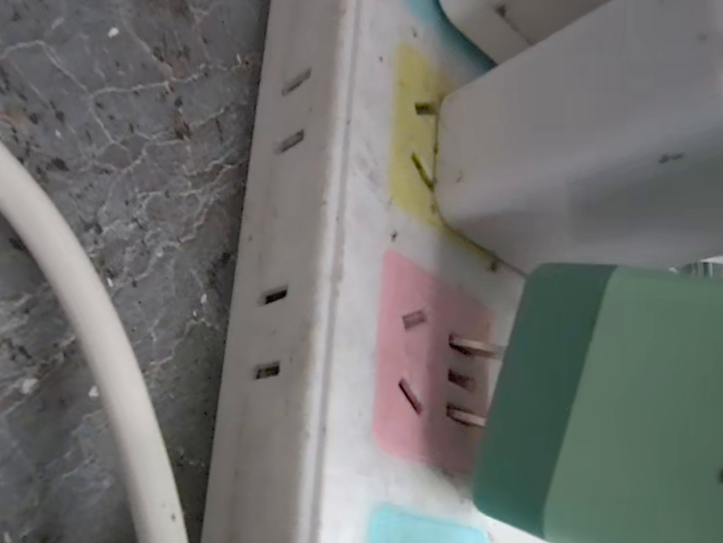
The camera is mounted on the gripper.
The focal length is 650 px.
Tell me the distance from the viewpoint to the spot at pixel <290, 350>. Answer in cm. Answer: 10.4 cm.
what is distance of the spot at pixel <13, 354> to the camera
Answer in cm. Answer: 9.3 cm.
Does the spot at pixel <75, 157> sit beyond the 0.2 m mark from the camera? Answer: No.
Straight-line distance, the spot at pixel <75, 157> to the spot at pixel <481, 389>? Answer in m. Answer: 0.083 m.
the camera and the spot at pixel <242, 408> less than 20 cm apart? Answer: Yes.
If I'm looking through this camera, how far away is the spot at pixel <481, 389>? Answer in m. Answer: 0.126 m.
